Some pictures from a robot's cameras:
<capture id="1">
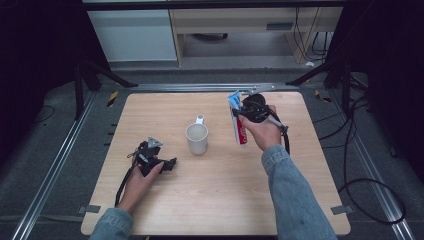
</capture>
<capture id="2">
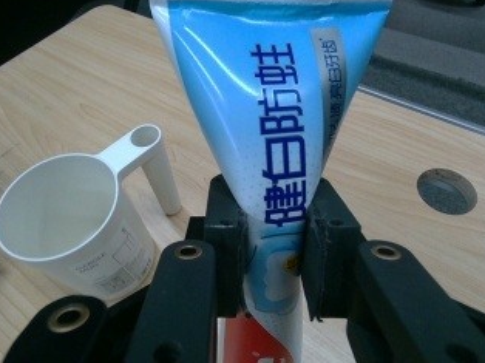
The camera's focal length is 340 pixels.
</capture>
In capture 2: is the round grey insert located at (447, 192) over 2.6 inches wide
no
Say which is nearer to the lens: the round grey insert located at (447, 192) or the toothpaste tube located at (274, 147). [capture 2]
Closer: the toothpaste tube
